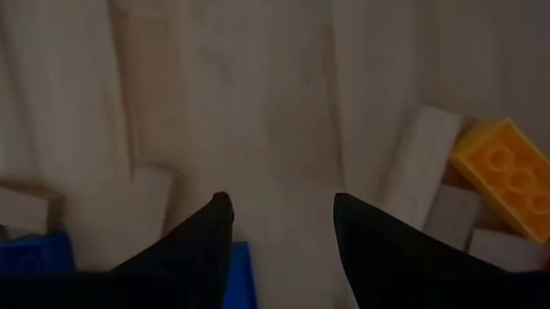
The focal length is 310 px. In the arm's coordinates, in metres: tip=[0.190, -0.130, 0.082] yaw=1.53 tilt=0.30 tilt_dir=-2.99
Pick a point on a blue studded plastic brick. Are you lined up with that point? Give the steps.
Blue studded plastic brick: at (241, 287)
Going straight down, the gripper lands at: (282, 177)
Error right in the image ~ -0.024 m
Error up in the image ~ -0.063 m
Image right, in the arm's axes = (cos(yaw), sin(yaw)) = (cos(1.53), sin(1.53)) = (0.041, 0.999)
Image up, in the arm's axes = (-sin(yaw), cos(yaw)) = (-0.999, 0.041)
Move = error right * image right + error up * image up = -0.024 * (0.041, 0.999) + (-0.063) * (-0.999, 0.041) = (0.062, -0.027) m
Target = tip + move = (0.190, -0.130) + (0.062, -0.027) = (0.252, -0.157) m
Distance to move = sqrt(0.062**2 + (-0.027)**2) = 0.068 m
Lined up (within 0.02 m)? 0.068 >= 0.02, so no
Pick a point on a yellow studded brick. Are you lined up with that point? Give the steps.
Yellow studded brick: at (510, 177)
Going straight down, the gripper lands at: (282, 177)
Error right in the image ~ 0.126 m
Error up in the image ~ 0.003 m
Image right, in the arm's axes = (cos(yaw), sin(yaw)) = (cos(1.53), sin(1.53)) = (0.041, 0.999)
Image up, in the arm's axes = (-sin(yaw), cos(yaw)) = (-0.999, 0.041)
Move = error right * image right + error up * image up = 0.126 * (0.041, 0.999) + 0.003 * (-0.999, 0.041) = (0.002, 0.126) m
Target = tip + move = (0.190, -0.130) + (0.002, 0.126) = (0.192, -0.004) m
Distance to move = sqrt(0.002**2 + 0.126**2) = 0.126 m
Lined up (within 0.02 m)? 0.126 >= 0.02, so no
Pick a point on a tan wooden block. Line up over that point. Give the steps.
Tan wooden block: at (417, 160)
Going straight down, the gripper lands at: (282, 177)
Error right in the image ~ 0.084 m
Error up in the image ~ 0.011 m
Image right, in the arm's axes = (cos(yaw), sin(yaw)) = (cos(1.53), sin(1.53)) = (0.041, 0.999)
Image up, in the arm's axes = (-sin(yaw), cos(yaw)) = (-0.999, 0.041)
Move = error right * image right + error up * image up = 0.084 * (0.041, 0.999) + 0.011 * (-0.999, 0.041) = (-0.008, 0.084) m
Target = tip + move = (0.190, -0.130) + (-0.008, 0.084) = (0.182, -0.046) m
Distance to move = sqrt((-0.008)**2 + 0.084**2) = 0.084 m
Lined up to begin with (within 0.02 m)? 0.084 >= 0.02, so no
